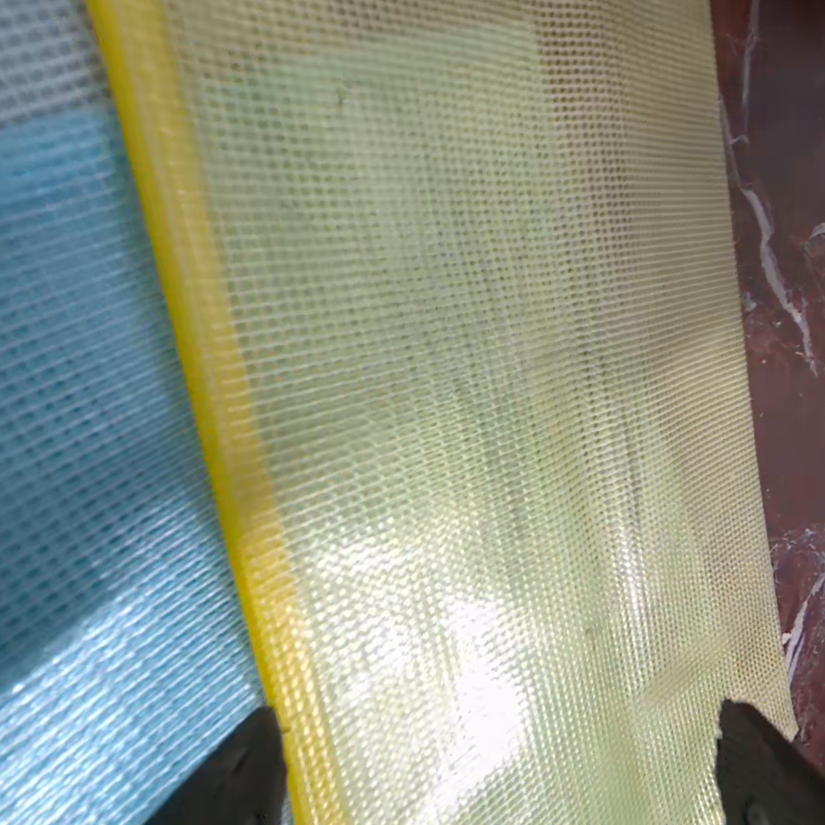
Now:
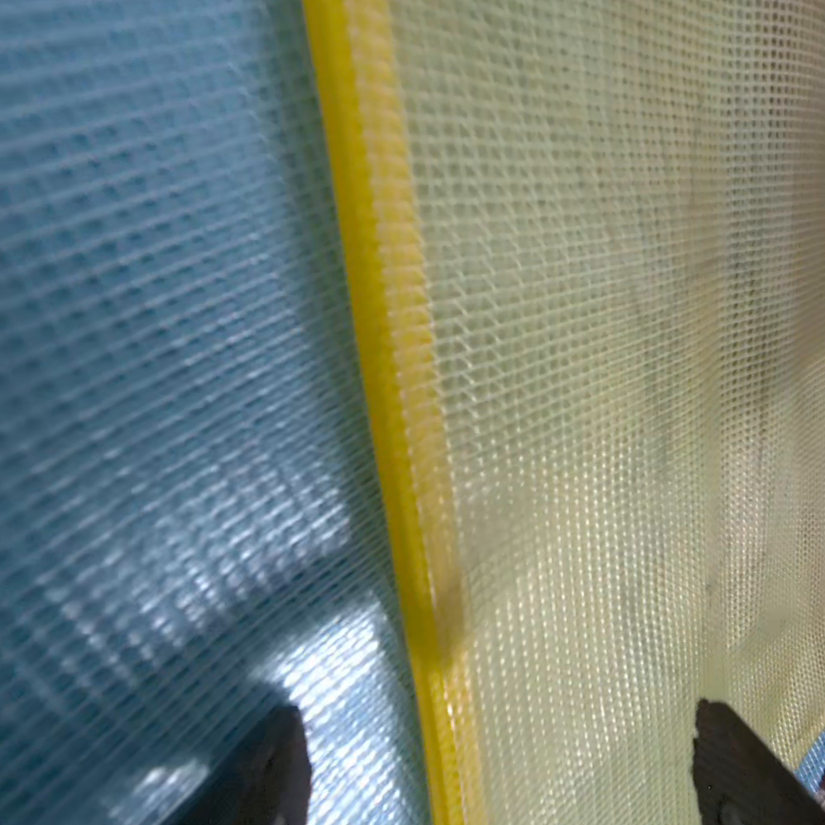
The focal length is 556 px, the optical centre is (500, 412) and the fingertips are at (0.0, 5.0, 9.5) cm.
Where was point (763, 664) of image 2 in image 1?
[678, 708]
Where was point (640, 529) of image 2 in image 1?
[497, 580]
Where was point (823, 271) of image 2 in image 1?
[688, 347]
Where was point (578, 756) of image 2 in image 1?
[447, 787]
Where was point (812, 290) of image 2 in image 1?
[675, 364]
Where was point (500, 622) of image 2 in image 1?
[346, 663]
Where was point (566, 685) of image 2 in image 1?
[427, 720]
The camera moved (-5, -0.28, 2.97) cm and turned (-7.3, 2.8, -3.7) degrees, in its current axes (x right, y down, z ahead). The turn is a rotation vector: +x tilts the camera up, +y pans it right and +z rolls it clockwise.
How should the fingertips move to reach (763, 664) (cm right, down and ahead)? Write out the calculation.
In image 1: (678, 708)
Lens distortion: small
With the camera's turn undone = (678, 708) rotated by (7.3, -2.8, 3.7) degrees = (623, 628)
Parallax in x = 623 − 763 = -140 px
Pixels from centre = 623 − 500 = 123 px
Depth = (focal length × move right − pixels from centre × move ahead) ÷ parallax = (556 × (-5) − 123 × 2.97) ÷ (-140) = (-2780 − 365.31) ÷ (-140) = -3145.31 ÷ (-140) = 22.5 cm
Right of the camera ≈ 10.6 cm
Down from the camera ≈ 9.5 cm
Offset = (right, down, depth) − fingertips = (10.6, 9.5, 22.5) − (0.0, 5.0, 9.5) = (10.6, 4.5, 13.0) cm
If I closed now, would that point be between the fingertips? no
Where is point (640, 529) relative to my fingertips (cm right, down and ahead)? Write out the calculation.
In image 1: (497, 580)
Lens distortion: small
With the camera's turn undone = (497, 580) rotated by (7.3, -2.8, 3.7) degrees = (462, 504)
Parallax in x = 462 − 640 = -178 px
Pixels from centre = 462 − 500 = -38 px
Depth = (focal length × move right − pixels from centre × move ahead) ÷ parallax = (556 × (-5) − (-38) × 2.97) ÷ (-178) = (-2780 − (-112.86)) ÷ (-178) = -2667.14 ÷ (-178) = 15.0 cm
Right of the camera ≈ 3.8 cm
Down from the camera ≈ 3.0 cm
Offset = (right, down, depth) − fingertips = (3.8, 3.0, 15.0) − (0.0, 5.0, 9.5) = (3.8, -2.0, 5.5) cm
If I closed now, would that point be between the fingertips? no
